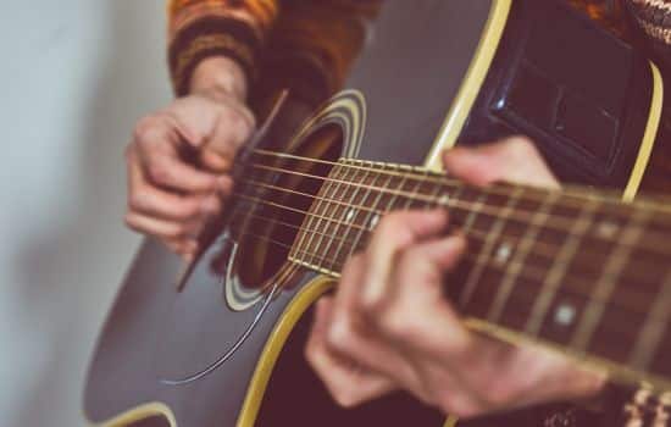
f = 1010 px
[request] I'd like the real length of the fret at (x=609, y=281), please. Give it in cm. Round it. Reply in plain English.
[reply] Taking its longest dimension, the fret at (x=609, y=281) measures about 5 cm.
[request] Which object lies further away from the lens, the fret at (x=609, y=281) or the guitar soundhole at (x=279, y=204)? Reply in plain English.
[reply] Of the fret at (x=609, y=281) and the guitar soundhole at (x=279, y=204), the one farther from the camera is the guitar soundhole.
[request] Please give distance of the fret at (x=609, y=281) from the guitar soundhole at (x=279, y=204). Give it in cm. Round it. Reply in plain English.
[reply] Going straight from the fret at (x=609, y=281) to the guitar soundhole at (x=279, y=204) covers 27 cm.
